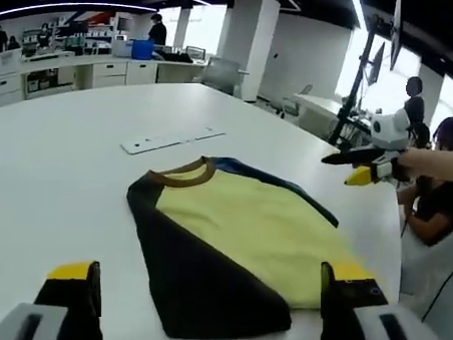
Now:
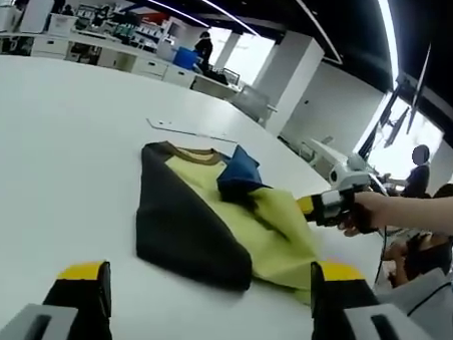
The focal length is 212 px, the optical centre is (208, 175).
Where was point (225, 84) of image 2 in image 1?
[190, 62]
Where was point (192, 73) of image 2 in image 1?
[154, 62]
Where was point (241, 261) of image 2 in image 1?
[270, 305]
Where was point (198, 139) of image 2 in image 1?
[184, 148]
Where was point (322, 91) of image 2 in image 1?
[288, 42]
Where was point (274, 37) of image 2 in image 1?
[225, 2]
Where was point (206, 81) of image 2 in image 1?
[170, 65]
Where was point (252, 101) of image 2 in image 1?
[221, 71]
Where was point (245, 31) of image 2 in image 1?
[194, 4]
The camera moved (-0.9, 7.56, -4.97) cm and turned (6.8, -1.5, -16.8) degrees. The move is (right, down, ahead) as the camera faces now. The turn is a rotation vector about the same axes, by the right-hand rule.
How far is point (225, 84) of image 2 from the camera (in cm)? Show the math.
In image 1: (190, 62)
Lens distortion: too large to triangulate
Depth ~ 273.2 cm
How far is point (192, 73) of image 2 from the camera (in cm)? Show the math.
In image 1: (154, 62)
Lens distortion: too large to triangulate
Depth ~ 231.9 cm
